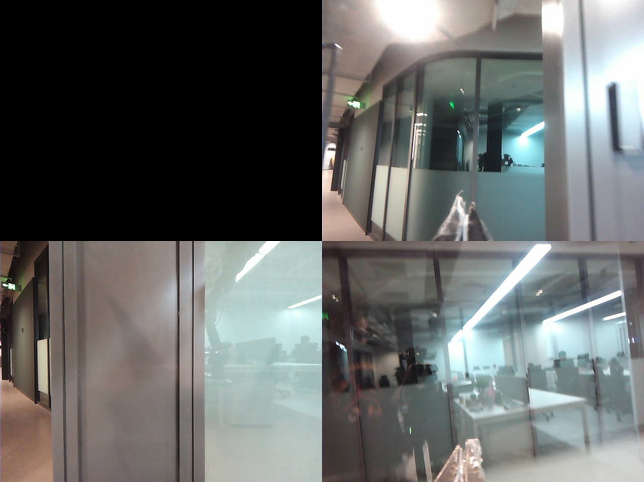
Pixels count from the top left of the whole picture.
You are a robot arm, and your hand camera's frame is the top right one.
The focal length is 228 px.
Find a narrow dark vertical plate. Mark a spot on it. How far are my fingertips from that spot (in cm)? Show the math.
Where the fingertips would meet: at (464, 212), depth ≈ 9.5 cm
Narrow dark vertical plate: at (614, 117), depth ≈ 27.6 cm
Ahead = object depth - fingertip depth = 27.6 - 9.5 = 18.1 cm
Right of the fingertips ≈ 16.1 cm
Down from the fingertips ≈ -4.2 cm
Distance = √(ahead² + right² + down²) = √(18.1² + 16.1² + (-4.2)²) = 24.6 cm
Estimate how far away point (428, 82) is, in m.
2.751
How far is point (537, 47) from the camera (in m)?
2.300
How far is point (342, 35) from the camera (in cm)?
230.6
